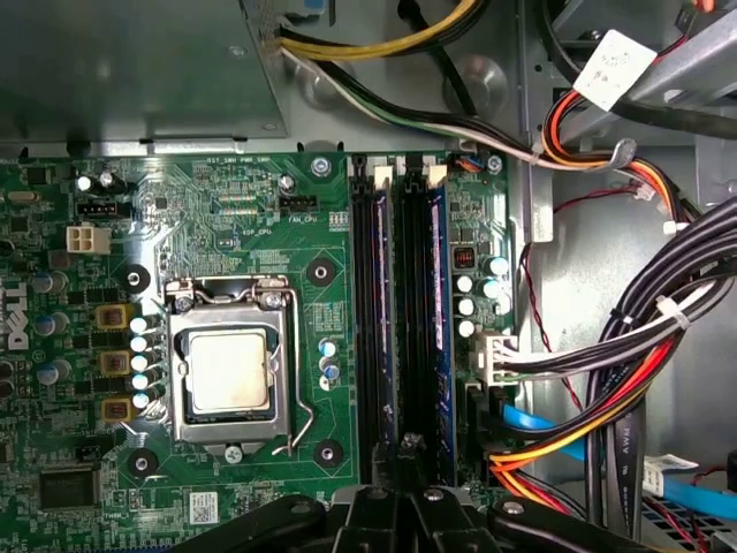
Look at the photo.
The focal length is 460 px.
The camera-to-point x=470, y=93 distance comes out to 20.3 cm.
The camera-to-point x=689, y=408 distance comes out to 21.8 cm.
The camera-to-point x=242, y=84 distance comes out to 14.1 cm.
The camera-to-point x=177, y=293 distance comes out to 18.1 cm.
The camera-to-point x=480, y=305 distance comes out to 19.0 cm.
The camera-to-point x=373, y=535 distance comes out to 8.5 cm.
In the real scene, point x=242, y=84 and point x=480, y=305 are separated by 12.2 cm, point to point.
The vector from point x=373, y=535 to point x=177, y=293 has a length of 13.0 cm.
